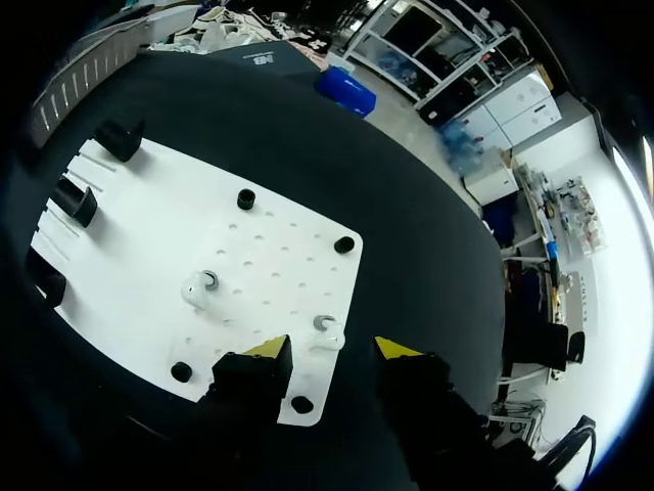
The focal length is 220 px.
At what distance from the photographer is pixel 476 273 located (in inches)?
11.33

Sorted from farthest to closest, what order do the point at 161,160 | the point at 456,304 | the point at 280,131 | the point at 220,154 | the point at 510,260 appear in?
the point at 510,260 > the point at 456,304 > the point at 280,131 > the point at 220,154 > the point at 161,160

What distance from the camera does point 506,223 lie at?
191.1 cm

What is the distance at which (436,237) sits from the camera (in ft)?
0.82

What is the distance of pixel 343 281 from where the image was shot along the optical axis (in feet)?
0.54

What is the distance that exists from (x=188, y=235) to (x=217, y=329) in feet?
0.21

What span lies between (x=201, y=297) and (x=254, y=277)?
38 millimetres

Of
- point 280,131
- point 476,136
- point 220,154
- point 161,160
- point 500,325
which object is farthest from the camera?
point 476,136

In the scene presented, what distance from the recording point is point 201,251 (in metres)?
0.12

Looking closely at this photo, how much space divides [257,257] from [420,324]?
0.554 ft

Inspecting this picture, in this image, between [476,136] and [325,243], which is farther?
[476,136]

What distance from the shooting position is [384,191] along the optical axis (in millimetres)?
226

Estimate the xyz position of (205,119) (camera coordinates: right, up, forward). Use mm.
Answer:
(-120, 131, 149)

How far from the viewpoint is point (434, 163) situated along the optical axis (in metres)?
1.92

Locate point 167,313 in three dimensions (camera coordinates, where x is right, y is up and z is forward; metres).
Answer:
(-0.101, -0.035, 0.101)

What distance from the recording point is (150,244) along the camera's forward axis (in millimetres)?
104

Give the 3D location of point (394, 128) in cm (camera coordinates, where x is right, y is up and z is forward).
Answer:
(61.1, 124.2, 175.4)

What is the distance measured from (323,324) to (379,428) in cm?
12.3

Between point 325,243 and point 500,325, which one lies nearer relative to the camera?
point 325,243

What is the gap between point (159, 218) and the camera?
111 mm

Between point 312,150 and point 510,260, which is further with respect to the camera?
point 510,260

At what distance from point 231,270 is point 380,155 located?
0.22 meters

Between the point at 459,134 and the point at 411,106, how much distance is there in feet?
2.37
